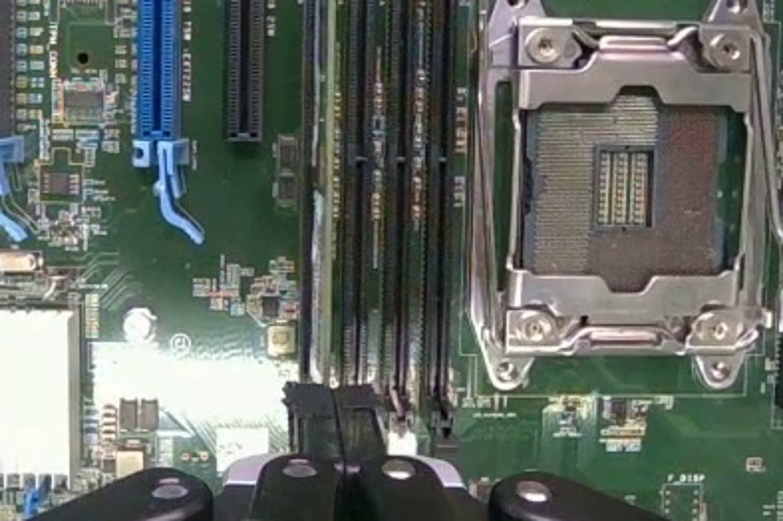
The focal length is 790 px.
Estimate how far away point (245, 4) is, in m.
0.19
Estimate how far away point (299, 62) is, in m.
0.19
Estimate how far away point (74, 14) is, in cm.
19.1
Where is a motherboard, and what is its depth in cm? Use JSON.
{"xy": [167, 52], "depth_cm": 18.7}
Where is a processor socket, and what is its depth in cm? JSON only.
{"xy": [626, 221], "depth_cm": 19.6}
